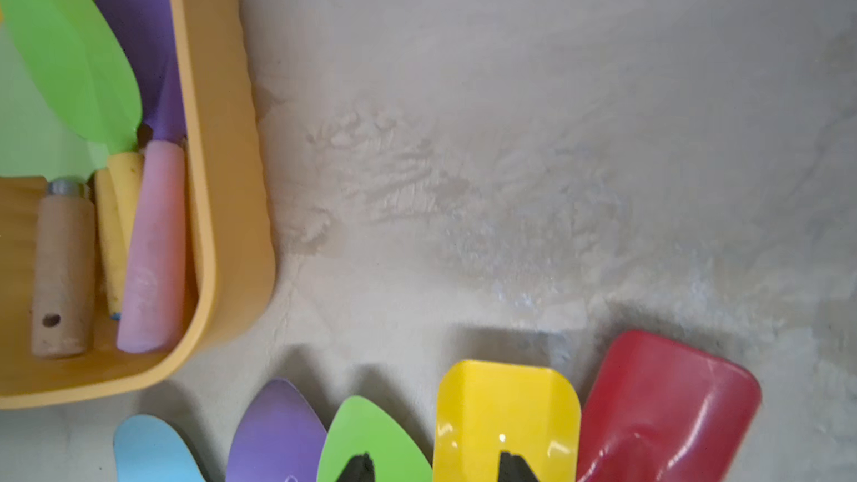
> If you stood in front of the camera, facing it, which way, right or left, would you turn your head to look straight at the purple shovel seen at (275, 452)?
right
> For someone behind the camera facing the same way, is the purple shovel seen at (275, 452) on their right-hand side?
no
